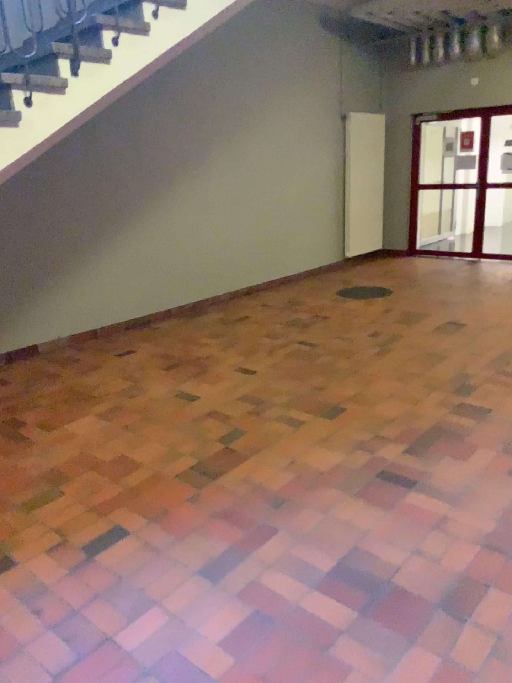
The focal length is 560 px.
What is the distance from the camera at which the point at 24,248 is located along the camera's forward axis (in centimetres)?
484

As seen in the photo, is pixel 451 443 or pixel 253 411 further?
pixel 253 411

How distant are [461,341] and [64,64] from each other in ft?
11.8

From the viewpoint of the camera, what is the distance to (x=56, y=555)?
2.33m

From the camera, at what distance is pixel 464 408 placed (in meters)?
3.49

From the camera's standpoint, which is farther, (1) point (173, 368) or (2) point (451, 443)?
(1) point (173, 368)

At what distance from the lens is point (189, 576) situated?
7.15 feet

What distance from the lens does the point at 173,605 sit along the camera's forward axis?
6.66ft

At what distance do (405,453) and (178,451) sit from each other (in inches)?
48.4

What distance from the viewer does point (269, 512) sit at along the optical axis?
256 centimetres

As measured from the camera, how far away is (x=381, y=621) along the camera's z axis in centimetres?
192

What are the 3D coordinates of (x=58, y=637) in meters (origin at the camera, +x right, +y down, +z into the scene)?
(-0.66, 1.02, 1.91)

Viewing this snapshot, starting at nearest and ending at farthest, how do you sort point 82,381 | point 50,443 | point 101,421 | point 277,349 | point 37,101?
point 37,101, point 50,443, point 101,421, point 82,381, point 277,349

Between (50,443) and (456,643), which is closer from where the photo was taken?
(456,643)

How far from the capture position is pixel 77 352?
194 inches

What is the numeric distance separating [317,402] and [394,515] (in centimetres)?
125

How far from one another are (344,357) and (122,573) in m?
2.71

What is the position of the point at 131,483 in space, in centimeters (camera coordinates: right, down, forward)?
(-62, 75, 283)

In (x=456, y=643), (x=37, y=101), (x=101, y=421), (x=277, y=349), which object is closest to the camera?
(x=456, y=643)

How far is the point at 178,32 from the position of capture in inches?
141

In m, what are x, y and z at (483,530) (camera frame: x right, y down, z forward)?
(0.94, 0.82, 2.34)

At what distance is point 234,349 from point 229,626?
302cm

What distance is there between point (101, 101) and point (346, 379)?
2.40 m
